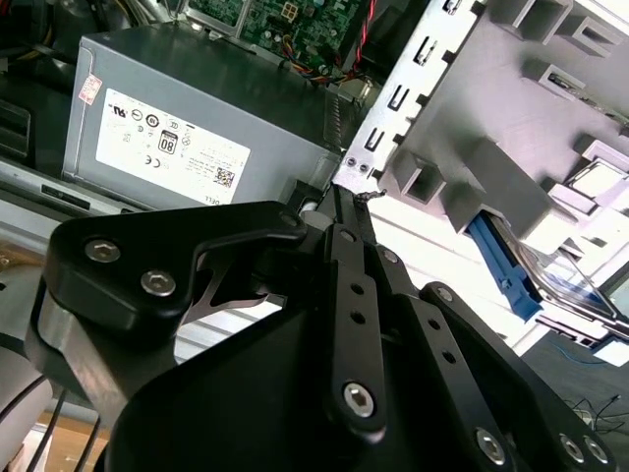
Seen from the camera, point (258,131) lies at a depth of twenty centimetres.
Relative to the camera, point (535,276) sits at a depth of twenty-eight centimetres.
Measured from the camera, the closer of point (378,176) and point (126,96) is point (126,96).
